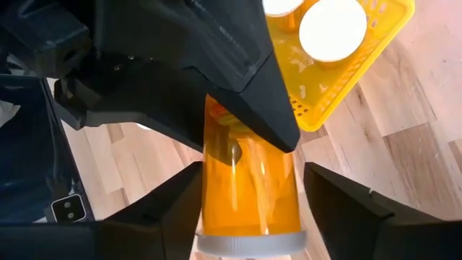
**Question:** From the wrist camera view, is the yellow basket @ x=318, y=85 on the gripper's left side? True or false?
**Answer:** False.

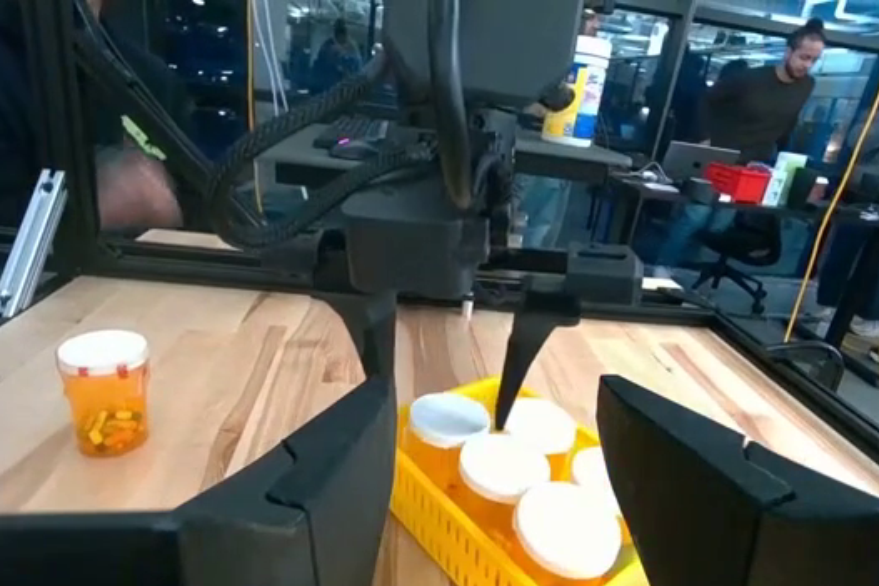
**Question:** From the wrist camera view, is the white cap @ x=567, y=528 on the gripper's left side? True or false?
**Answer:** False.

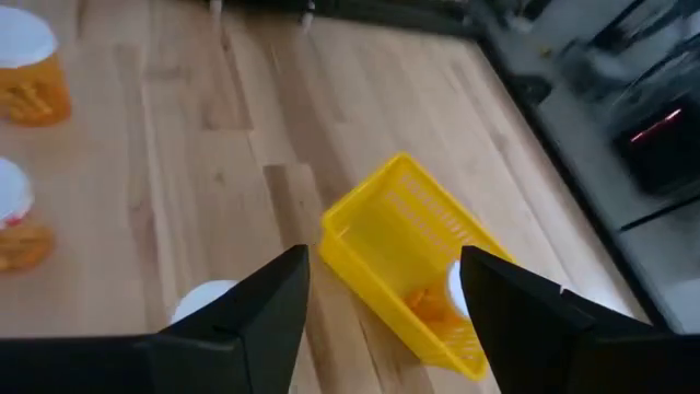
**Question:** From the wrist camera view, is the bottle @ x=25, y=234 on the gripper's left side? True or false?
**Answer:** True.

